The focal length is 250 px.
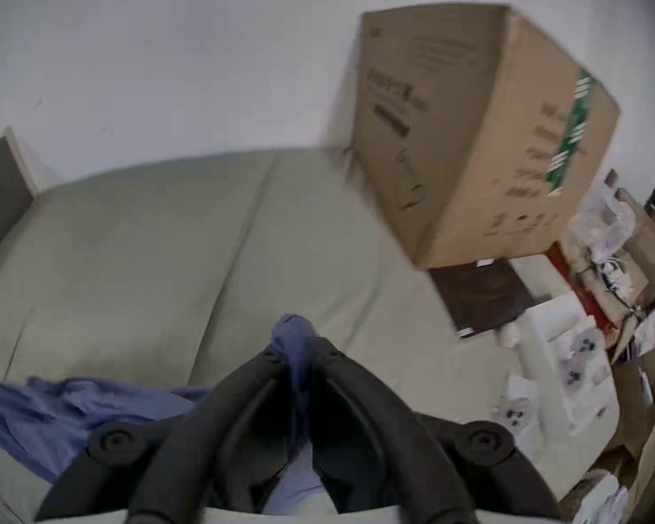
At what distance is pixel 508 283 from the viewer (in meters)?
0.509

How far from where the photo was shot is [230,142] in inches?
31.00

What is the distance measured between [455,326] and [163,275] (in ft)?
1.902

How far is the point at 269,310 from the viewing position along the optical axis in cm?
42.3

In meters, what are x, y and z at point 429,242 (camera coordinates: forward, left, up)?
(0.471, -0.200, 0.034)

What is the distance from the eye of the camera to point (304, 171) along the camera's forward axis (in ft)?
2.386

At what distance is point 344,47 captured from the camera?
0.610m

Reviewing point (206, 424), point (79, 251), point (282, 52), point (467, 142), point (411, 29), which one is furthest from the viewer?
point (282, 52)

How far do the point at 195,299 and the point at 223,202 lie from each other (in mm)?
297

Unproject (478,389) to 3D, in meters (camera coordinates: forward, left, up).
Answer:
(0.354, -0.263, -0.221)

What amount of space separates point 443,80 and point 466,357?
18.77 inches

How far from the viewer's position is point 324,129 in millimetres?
830

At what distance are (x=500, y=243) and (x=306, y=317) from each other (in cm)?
46.4

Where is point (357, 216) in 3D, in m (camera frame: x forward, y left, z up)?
(0.609, -0.075, 0.111)

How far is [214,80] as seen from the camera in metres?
0.606

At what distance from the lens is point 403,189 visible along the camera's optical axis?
53.9cm

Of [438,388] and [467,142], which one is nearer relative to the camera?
[467,142]

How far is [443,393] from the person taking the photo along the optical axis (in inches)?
13.82

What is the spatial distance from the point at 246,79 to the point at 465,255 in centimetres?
80.5

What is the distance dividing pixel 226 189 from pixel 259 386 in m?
0.666

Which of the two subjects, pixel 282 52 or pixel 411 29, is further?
pixel 282 52

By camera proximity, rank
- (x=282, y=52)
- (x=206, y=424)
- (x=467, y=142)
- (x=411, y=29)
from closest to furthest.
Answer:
(x=206, y=424) → (x=467, y=142) → (x=411, y=29) → (x=282, y=52)

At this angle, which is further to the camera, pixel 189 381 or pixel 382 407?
pixel 189 381
